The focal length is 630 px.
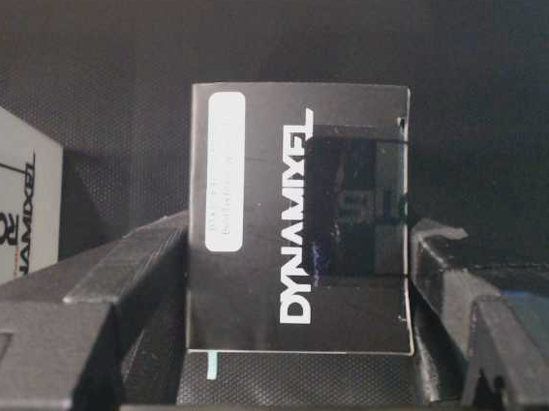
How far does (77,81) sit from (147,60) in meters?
0.022

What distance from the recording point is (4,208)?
0.146 metres

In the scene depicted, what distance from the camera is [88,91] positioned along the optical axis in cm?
18.9

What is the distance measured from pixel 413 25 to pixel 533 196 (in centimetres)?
6.3

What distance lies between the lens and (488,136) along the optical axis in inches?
7.40

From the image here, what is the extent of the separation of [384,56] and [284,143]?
71mm

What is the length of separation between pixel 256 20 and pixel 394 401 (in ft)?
0.393

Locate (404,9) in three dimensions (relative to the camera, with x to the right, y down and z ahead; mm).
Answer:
(40, -60, 193)

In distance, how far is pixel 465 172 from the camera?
187mm

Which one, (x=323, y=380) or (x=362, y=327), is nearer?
(x=362, y=327)

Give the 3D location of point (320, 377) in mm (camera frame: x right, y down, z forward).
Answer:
(13, 49, 180)

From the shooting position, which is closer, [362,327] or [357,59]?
[362,327]

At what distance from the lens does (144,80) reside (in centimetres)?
18.9

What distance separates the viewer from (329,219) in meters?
0.134

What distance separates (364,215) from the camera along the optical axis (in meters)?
0.133

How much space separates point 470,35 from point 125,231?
0.391 ft

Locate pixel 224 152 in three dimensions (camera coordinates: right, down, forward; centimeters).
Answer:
(-1.1, -1.2, 13.6)

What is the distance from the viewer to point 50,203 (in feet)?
0.577

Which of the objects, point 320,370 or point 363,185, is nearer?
point 363,185

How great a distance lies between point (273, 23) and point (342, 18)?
21 mm

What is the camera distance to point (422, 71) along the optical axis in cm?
19.0
